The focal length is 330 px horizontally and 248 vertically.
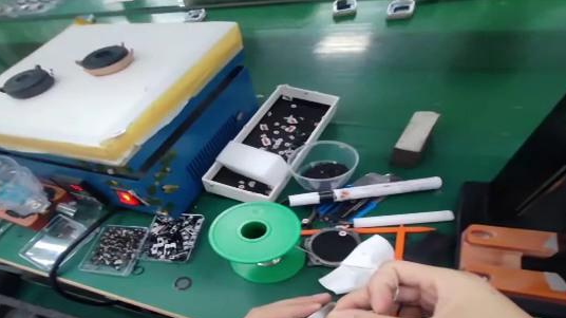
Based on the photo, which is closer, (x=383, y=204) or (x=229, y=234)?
(x=229, y=234)

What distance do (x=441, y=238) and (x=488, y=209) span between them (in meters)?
0.05

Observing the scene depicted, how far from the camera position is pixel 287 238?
24.0cm

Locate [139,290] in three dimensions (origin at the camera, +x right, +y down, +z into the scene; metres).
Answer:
(-0.141, 0.165, 0.281)

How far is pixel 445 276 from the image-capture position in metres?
0.18

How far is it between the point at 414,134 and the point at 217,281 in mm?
270

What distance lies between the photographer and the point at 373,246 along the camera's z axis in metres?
0.27

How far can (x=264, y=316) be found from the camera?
18.3 centimetres

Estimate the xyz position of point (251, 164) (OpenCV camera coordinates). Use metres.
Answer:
(-0.031, 0.008, 0.333)

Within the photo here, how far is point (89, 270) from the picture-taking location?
30.3 centimetres

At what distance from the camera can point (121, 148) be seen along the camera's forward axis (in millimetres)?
253

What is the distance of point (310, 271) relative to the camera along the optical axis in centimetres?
27.9

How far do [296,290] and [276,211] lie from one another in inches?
3.91

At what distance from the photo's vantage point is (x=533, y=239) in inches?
10.12

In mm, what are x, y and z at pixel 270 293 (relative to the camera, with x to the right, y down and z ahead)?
(-9, 156, 265)

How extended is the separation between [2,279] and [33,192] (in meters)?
0.41

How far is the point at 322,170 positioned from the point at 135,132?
183mm

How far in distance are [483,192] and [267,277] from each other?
0.713ft

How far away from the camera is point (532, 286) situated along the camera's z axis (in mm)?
220
